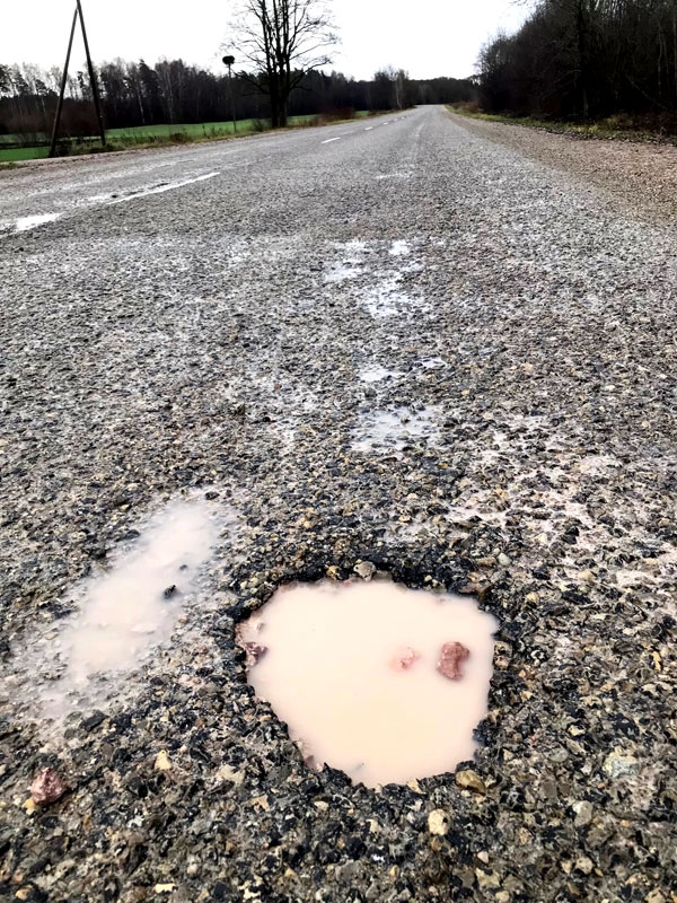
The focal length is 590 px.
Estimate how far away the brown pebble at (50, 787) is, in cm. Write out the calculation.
Opposite edges: (60, 775), (33, 802)
True size ≈ 5.8 cm
Apparent size = √((60 − 33)² + (802 − 775)²) = 38 px
Distance = focal length × true size / apparent size = 590 × 5.8 / 38 = 90.1 cm
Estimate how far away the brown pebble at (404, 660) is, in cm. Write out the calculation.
Opposite edges: (412, 649), (396, 670)
True size ≈ 5.2 cm
Apparent size = √((412 − 396)² + (670 − 649)²) = 26 px
Distance = focal length × true size / apparent size = 590 × 5.2 / 26 = 118.0 cm
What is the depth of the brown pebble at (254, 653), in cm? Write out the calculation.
Opposite edges: (243, 650), (267, 650)
True size ≈ 4.7 cm
Apparent size = 267 − 243 = 24 px
Distance = focal length × true size / apparent size = 590 × 4.7 / 24 = 115.5 cm
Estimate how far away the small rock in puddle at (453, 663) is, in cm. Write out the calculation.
Opposite edges: (458, 641), (447, 679)
True size ≈ 7.3 cm
Apparent size = √((458 − 447)² + (679 − 641)²) = 40 px
Distance = focal length × true size / apparent size = 590 × 7.3 / 40 = 107.7 cm
